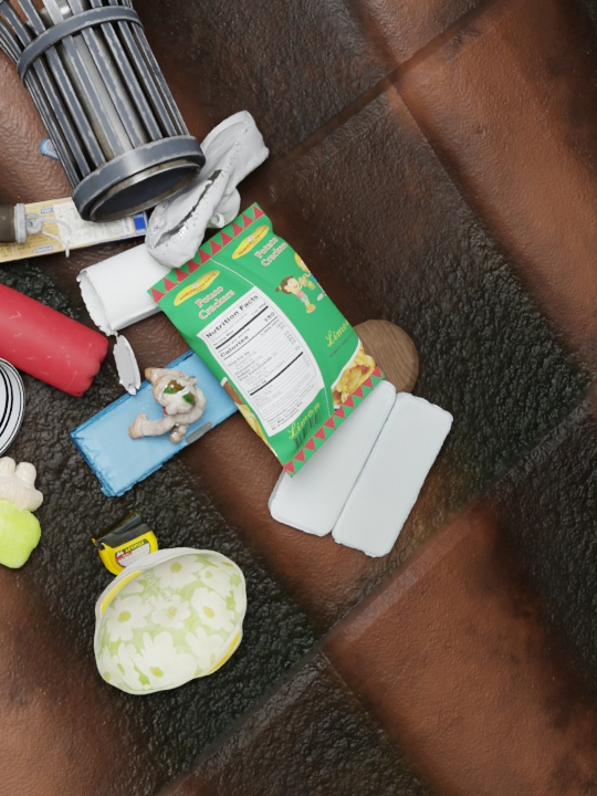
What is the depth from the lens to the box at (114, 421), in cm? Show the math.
Edges: (89, 468), (216, 379)
Actual size across the view ≈ 17.5 cm
Size in pixels = √((216 - 89)² + (468 - 379)²) = 155 px
Focal length ≈ 1010 px
Distance from the camera = focal length · actual size / size in pixels = 1010 · 17.5 / 155 = 114.0 cm
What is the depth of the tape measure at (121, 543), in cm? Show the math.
Edges: (100, 558), (149, 527)
Actual size across the view ≈ 6.6 cm
Size in pixels = √((149 - 100)² + (558 - 527)²) = 58 px
Distance from the camera = focal length · actual size / size in pixels = 1010 · 6.6 / 58 = 114.9 cm
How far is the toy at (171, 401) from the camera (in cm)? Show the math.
Edges: (129, 436), (196, 378)
Actual size across the view ≈ 9.3 cm
Size in pixels = √((196 - 129)² + (436 - 378)²) = 89 px
Distance from the camera = focal length · actual size / size in pixels = 1010 · 9.3 / 89 = 105.5 cm
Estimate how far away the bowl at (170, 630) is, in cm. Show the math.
Edges: (94, 621), (244, 621)
Actual size across the view ≈ 16.7 cm
Size in pixels = 244 - 94 = 150 px
Distance from the camera = focal length · actual size / size in pixels = 1010 · 16.7 / 150 = 112.4 cm
